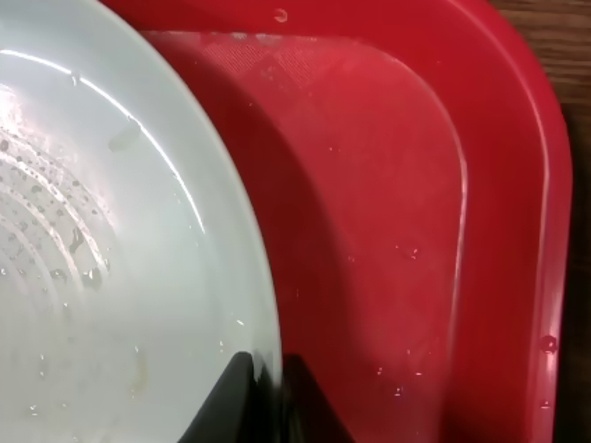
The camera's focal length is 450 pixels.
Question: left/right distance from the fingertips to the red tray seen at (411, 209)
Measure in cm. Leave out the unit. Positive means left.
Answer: -3.3

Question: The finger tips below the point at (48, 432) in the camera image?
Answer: no

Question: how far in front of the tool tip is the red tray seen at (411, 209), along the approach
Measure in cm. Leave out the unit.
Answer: 2.2

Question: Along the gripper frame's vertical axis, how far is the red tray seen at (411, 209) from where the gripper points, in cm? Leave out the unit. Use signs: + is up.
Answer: +2.8

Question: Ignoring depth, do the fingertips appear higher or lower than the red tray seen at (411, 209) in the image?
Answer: lower

